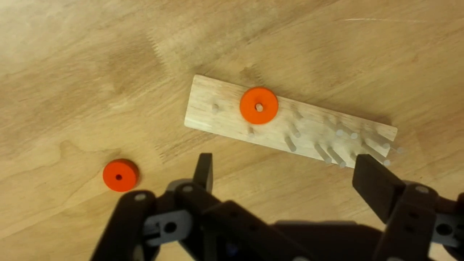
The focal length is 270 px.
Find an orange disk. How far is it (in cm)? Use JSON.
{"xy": [268, 109], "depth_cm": 26.4}
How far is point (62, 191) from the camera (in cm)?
30.2
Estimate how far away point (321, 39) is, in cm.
25.8
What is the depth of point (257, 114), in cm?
26.6
